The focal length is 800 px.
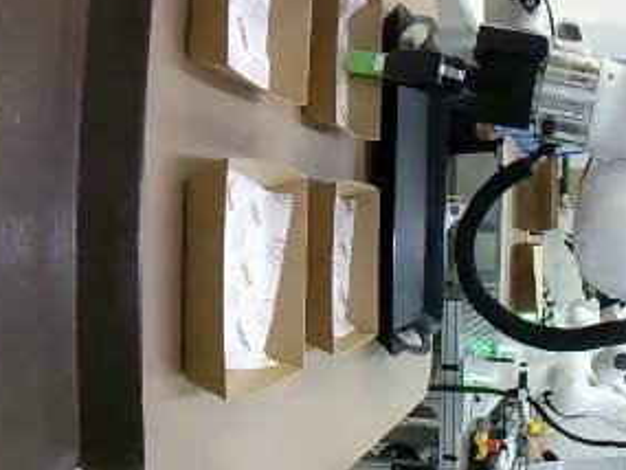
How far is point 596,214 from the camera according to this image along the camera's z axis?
659mm

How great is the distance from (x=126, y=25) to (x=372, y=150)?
49.0 centimetres

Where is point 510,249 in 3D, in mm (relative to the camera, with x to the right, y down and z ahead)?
(655, 43, 2585)

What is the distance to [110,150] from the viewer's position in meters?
0.373

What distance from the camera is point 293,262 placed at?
0.607 m

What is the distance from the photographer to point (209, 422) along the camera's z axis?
501 millimetres

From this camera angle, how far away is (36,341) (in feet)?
1.111

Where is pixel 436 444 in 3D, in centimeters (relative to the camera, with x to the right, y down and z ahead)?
(38.5, 66.6, 244.2)

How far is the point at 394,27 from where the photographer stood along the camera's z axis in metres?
0.876

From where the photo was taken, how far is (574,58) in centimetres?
66.1

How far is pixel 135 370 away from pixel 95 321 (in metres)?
0.030

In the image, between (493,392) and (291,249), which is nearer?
(291,249)

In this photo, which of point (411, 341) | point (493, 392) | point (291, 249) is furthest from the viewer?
point (493, 392)

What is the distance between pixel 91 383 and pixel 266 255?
9.02 inches

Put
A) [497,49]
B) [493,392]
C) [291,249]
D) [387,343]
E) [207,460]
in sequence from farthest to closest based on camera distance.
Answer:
[493,392] > [387,343] > [497,49] > [291,249] > [207,460]

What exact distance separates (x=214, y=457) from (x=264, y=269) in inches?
5.64

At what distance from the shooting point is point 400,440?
2568 mm

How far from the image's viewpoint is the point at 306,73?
628 millimetres

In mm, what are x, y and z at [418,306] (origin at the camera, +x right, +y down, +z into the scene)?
(137, 93, 1026)

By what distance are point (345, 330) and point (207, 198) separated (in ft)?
1.023

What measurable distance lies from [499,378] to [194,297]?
233.8 centimetres

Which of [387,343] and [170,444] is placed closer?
[170,444]

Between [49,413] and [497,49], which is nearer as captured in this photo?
[49,413]
